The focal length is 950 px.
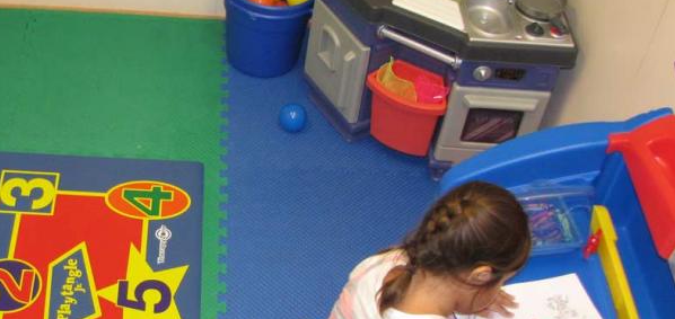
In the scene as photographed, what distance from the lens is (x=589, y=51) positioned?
3150 millimetres

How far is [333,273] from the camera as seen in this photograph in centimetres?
308

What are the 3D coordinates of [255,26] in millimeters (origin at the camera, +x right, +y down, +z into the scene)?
(-317, -514, 3656)

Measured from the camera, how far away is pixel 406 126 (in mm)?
3357

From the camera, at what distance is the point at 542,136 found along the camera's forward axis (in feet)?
7.98

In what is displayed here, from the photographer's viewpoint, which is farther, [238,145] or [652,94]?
[238,145]

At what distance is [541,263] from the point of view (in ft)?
7.28

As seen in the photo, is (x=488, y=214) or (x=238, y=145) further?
(x=238, y=145)

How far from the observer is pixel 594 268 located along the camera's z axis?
2.23 meters

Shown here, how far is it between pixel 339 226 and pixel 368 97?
0.51 m

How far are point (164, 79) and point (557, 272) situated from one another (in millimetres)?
2041

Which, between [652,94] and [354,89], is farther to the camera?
[354,89]

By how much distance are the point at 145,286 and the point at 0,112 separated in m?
1.04

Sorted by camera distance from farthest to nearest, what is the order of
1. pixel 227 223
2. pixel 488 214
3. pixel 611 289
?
pixel 227 223 → pixel 611 289 → pixel 488 214

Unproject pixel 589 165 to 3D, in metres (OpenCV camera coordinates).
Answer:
(0.62, 0.02, 2.43)

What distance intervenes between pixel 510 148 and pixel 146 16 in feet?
7.19

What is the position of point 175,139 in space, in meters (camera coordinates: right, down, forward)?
(-0.60, -0.08, 3.48)

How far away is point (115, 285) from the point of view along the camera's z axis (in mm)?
2884

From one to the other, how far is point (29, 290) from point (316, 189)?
107cm

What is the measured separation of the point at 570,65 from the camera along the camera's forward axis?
10.2 ft

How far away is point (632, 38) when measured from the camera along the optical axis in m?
2.86

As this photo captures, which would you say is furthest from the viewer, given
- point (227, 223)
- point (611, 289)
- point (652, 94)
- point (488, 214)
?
point (227, 223)

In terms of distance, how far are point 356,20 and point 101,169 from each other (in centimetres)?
103
